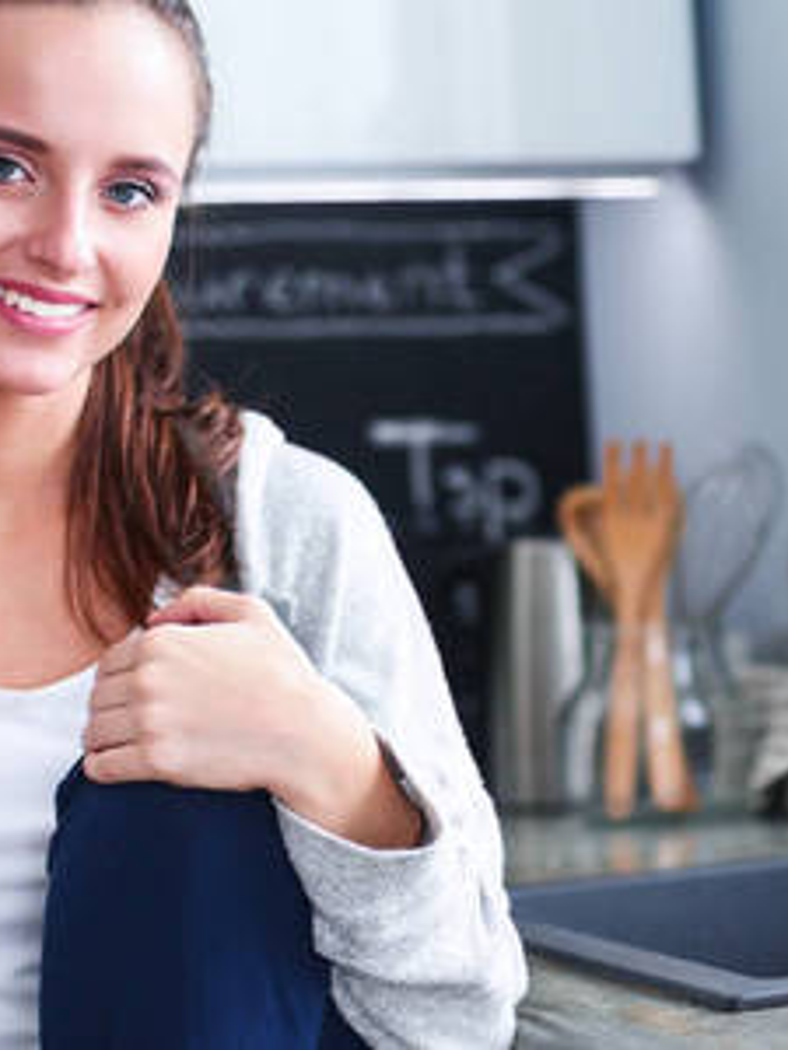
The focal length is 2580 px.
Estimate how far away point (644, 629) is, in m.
2.24
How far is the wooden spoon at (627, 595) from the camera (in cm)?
220.9
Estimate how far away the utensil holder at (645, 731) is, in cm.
222.9
